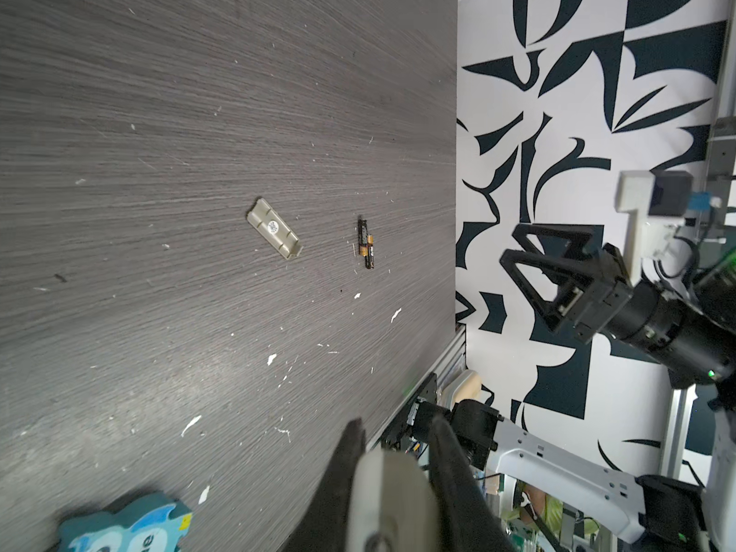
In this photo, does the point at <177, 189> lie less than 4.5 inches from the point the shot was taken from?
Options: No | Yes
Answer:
No
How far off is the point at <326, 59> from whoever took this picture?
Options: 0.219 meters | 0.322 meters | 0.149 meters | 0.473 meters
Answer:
0.322 meters
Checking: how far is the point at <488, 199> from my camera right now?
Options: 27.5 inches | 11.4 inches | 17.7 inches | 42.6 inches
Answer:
27.5 inches
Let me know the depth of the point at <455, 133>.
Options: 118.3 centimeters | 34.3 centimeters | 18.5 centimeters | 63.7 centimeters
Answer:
63.7 centimeters
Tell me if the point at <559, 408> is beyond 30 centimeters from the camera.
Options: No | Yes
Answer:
Yes
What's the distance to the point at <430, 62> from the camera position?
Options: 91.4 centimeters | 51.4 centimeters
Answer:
51.4 centimeters
